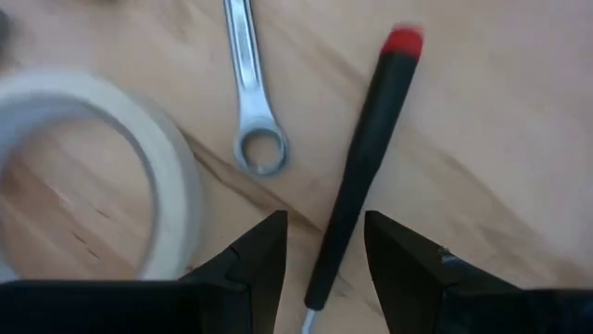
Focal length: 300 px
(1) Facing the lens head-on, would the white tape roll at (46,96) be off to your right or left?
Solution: right
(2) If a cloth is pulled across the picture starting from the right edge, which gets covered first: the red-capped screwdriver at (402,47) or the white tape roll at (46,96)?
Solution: the red-capped screwdriver
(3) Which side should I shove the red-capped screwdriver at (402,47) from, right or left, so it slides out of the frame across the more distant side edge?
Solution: right
